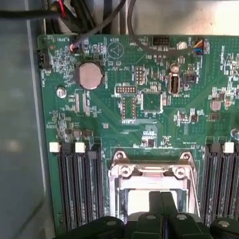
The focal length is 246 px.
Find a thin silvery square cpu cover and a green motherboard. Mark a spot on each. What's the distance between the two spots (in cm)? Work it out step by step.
Thin silvery square cpu cover: at (152, 171), depth ≈ 20.4 cm
Green motherboard: at (221, 102), depth ≈ 19.3 cm
Offset in the image plane ≈ 7.8 cm
Depth offset = 20.4 − 19.3 = 1.1 cm
Distance = √(offset in the image plane² + depth offset²) = √(7.8² + 1.1²) = 7.9 cm
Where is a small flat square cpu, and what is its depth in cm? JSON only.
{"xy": [139, 203], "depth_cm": 21.0}
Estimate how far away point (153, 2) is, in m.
0.187
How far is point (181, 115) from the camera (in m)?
0.197
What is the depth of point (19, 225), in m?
0.169
